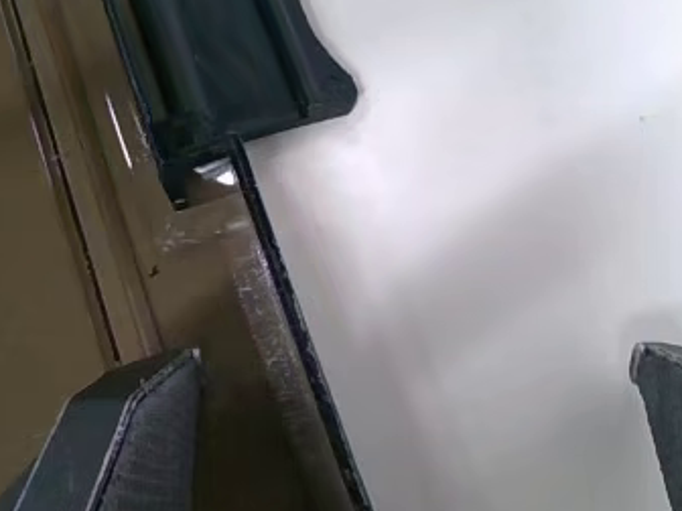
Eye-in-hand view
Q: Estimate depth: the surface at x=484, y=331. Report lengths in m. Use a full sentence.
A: From where the picture was taken, the surface at x=484, y=331 is about 0.112 meters away.
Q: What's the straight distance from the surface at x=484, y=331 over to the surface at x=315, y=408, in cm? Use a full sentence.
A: The distance of the surface at x=484, y=331 from the surface at x=315, y=408 is about 2.7 centimeters.
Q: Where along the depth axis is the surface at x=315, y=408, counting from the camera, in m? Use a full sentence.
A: The distance from the camera to the surface at x=315, y=408 is 0.103 meters.
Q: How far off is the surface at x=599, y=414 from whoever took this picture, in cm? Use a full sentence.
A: The surface at x=599, y=414 has a depth from the camera of 10.8 centimeters.
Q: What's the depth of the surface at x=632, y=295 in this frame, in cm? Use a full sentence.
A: Measured from the camera, the surface at x=632, y=295 is 11.4 centimeters away.
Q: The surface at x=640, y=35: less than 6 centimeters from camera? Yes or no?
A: no
